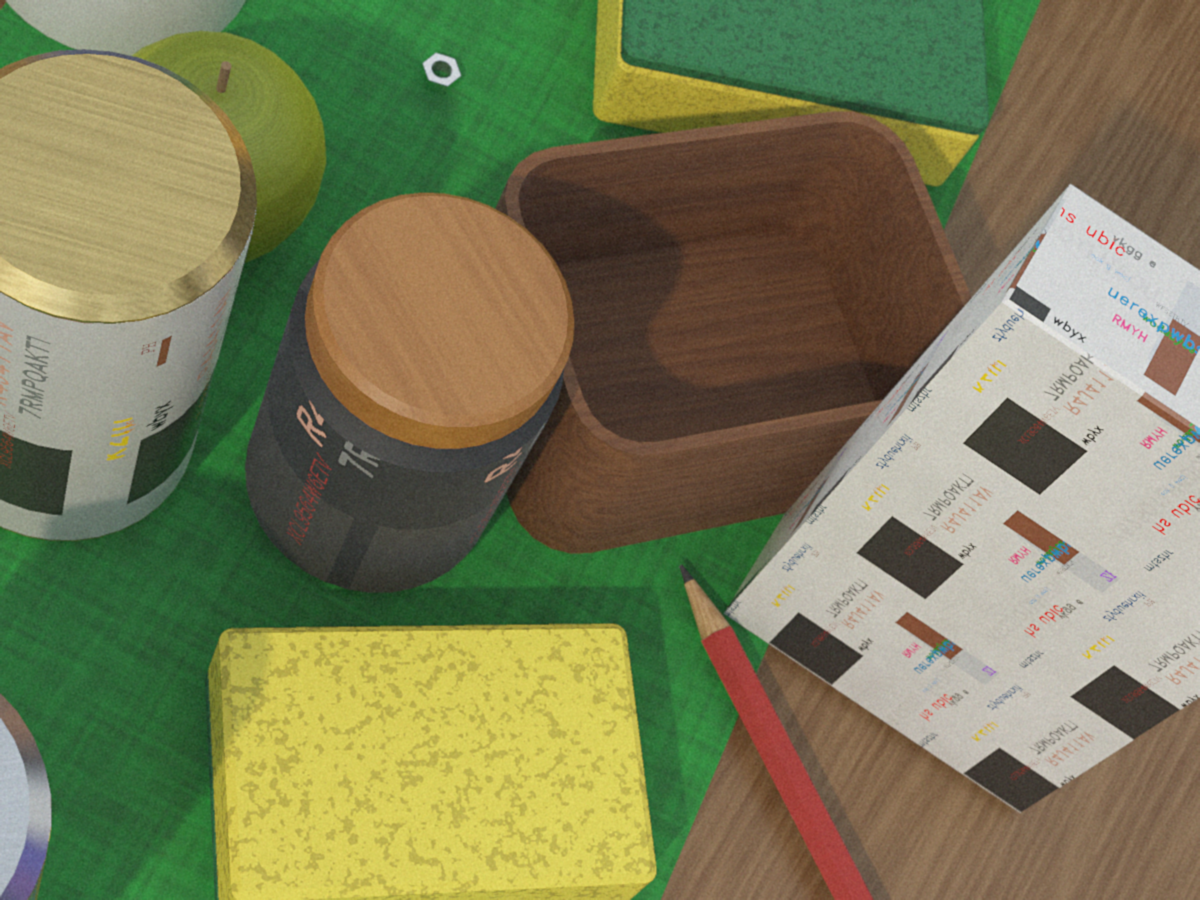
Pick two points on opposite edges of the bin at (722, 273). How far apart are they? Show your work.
Physical size ≈ 10.6 cm
Endpoints: (704, 128), (754, 519)
Apparent size = √((754 − 704)² + (519 − 128)²) = 394 px
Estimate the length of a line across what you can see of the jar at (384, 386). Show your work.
Physical size ≈ 6.2 cm
Endpoints: (278, 351), (537, 437)
Apparent size = √((537 − 278)² + (437 − 351)²) = 273 px
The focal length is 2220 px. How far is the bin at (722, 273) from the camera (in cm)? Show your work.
Distance from the camera = focal length × physical size / apparent size = 2220 × 10.6 / 394 = 59.7 cm
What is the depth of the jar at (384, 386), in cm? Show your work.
Distance from the camera = focal length × physical size / apparent size = 2220 × 6.2 / 273 = 50.4 cm
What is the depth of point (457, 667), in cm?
53.0
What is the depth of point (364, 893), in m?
0.502
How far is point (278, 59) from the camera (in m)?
0.571
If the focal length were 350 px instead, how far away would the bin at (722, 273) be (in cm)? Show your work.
Distance from the camera = focal length × physical size / apparent size = 350 × 10.6 / 394 = 9.4 cm
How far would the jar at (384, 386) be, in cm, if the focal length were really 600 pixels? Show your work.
Distance from the camera = focal length × physical size / apparent size = 600 × 6.2 / 273 = 13.6 cm
